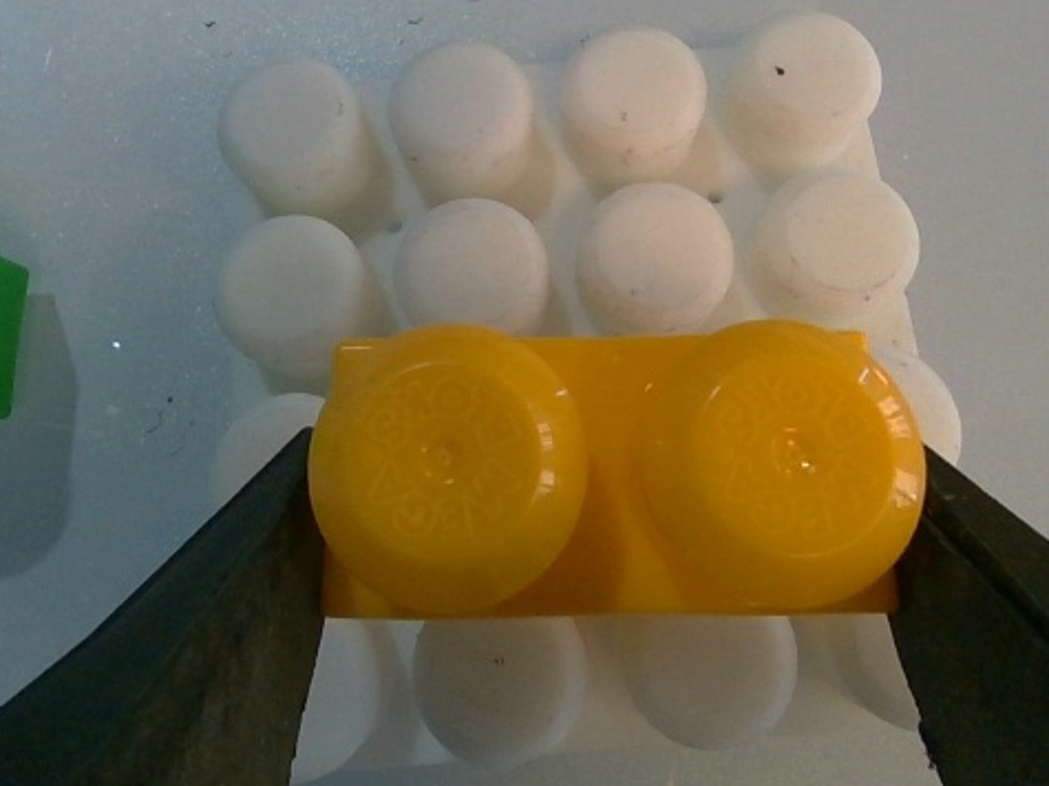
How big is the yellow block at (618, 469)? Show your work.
Physical span ≈ 5.5 cm
Edges: (310, 474), (923, 465)
Apparent span = sqrt((923 - 310)^2 + (474 - 465)^2) = 613 px
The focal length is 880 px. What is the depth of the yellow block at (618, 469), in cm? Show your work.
Depth = focal length * physical span / apparent span = 880 * 5.5 / 613 = 7.9 cm
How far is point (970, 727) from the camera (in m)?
0.079
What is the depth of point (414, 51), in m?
0.193
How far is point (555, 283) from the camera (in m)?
0.155
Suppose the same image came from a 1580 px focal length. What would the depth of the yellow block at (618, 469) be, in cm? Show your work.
Depth = focal length * physical span / apparent span = 1580 * 5.5 / 613 = 14.2 cm
